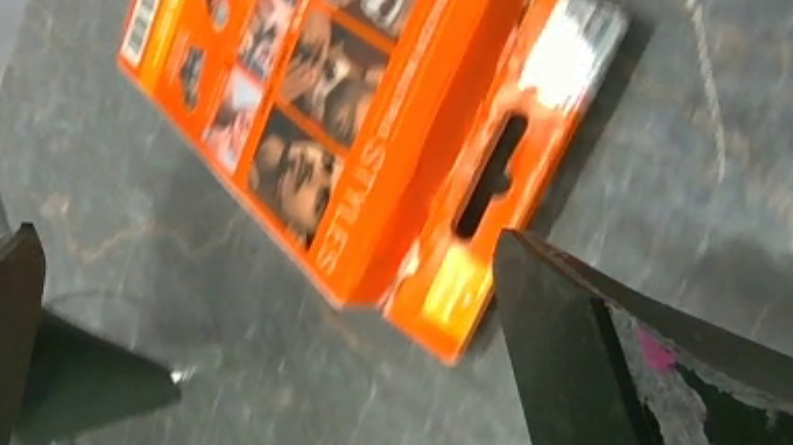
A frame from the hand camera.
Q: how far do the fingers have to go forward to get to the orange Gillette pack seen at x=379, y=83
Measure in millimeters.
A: 68
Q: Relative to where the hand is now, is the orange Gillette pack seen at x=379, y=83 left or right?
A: right
